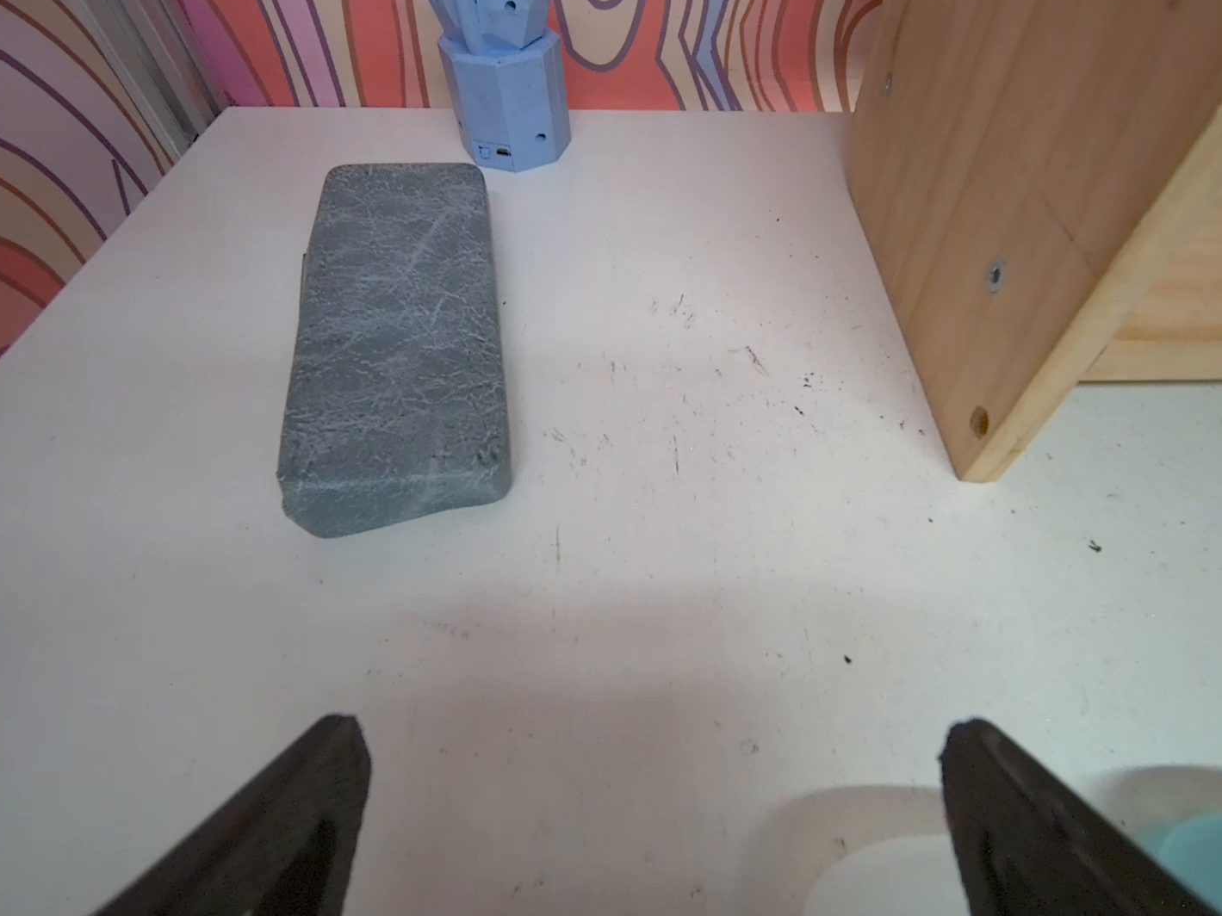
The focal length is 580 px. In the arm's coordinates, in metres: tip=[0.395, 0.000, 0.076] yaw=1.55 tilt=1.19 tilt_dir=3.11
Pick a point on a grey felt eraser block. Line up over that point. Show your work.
Grey felt eraser block: pixel (393, 431)
Where the gripper would land: (665, 824)
Offset right in the image ≈ -0.084 m
Offset up in the image ≈ 0.091 m
Image right, in the arm's axes = (cos(yaw), sin(yaw)) = (cos(1.55), sin(1.55)) = (0.021, 1.000)
Image up, in the arm's axes = (-sin(yaw), cos(yaw)) = (-1.000, 0.021)
Move = offset right × image right + offset up × image up = -0.084 × (0.021, 1.000) + 0.091 × (-1.000, 0.021) = (-0.093, -0.082) m
Goal = tip + move = (0.395, 0.000) + (-0.093, -0.082) = (0.302, -0.082) m
Length of the move = √((-0.093)² + (-0.082)²) = 0.124 m
Lined up before moving (within 0.02 m)? 0.124 ≥ 0.02, so no
